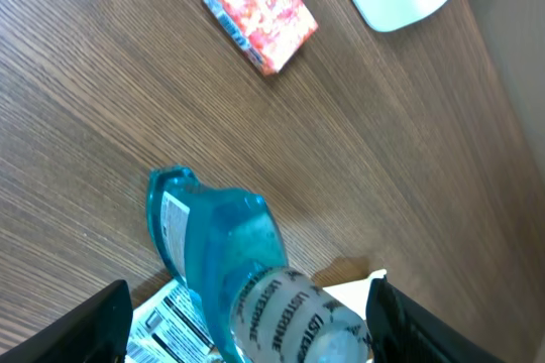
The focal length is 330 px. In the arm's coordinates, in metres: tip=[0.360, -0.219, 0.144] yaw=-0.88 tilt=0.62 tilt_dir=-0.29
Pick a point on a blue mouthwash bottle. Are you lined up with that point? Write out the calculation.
Blue mouthwash bottle: pixel (276, 321)
Spot straight below the gripper: (213, 269)
Offset right in the image ≈ 0.006 m
Offset up in the image ≈ -0.007 m
Image right, in the arm's axes = (cos(yaw), sin(yaw)) = (cos(-0.88), sin(-0.88)) = (0.637, -0.771)
Image up, in the arm's axes = (-sin(yaw), cos(yaw)) = (0.771, 0.637)
Move = offset right × image right + offset up × image up = 0.006 × (0.637, -0.771) + (-0.007) × (0.771, 0.637) = (-0.002, -0.009) m
New position = tip + move = (0.360, -0.219) + (-0.002, -0.009) = (0.358, -0.228) m
Distance to move = √((-0.002)² + (-0.009)²) = 0.009 m
Lined up (within 0.02 m)? 0.009 < 0.02, so yes
